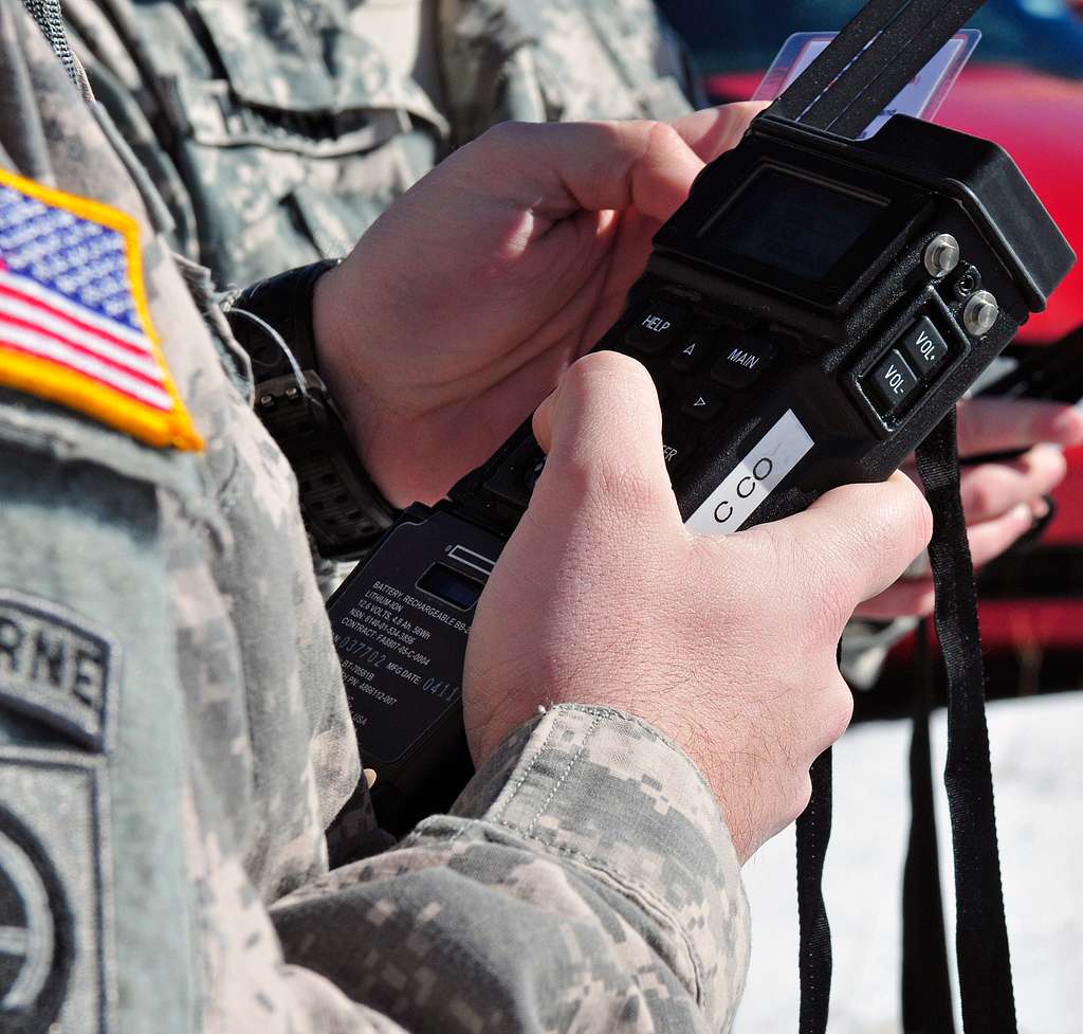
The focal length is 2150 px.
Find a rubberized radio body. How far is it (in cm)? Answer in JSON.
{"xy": [741, 381], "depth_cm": 69.7}
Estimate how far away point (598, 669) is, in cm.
60.8
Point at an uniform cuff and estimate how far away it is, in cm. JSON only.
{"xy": [629, 833], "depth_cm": 58.1}
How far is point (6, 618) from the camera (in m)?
0.465
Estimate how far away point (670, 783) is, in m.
0.596
